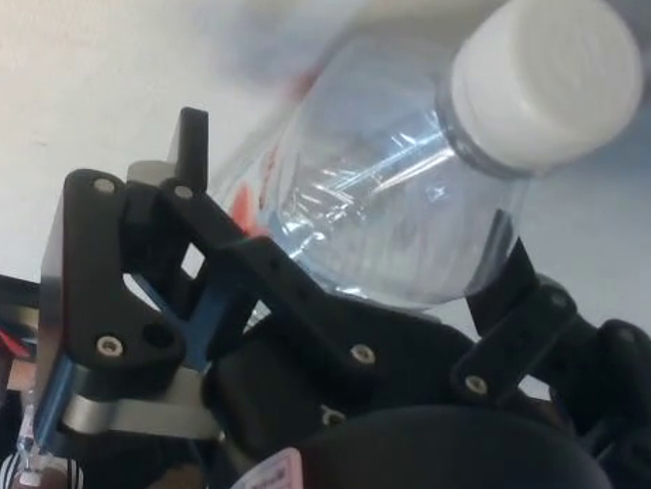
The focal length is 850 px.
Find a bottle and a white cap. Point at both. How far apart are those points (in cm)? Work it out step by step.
Bottle: at (389, 183), depth: about 18.8 cm
White cap: at (548, 75), depth: about 15.6 cm
Offset in the image plane: about 2.7 cm
Depth offset = 18.8 - 15.6 = 3.2 cm
Total distance = sqrt(offset in the image plane^2 + depth offset^2) = sqrt(2.7^2 + 3.2^2) = 4.2 cm
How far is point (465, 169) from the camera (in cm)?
17.7
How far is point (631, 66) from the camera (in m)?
0.16
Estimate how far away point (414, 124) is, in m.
0.18
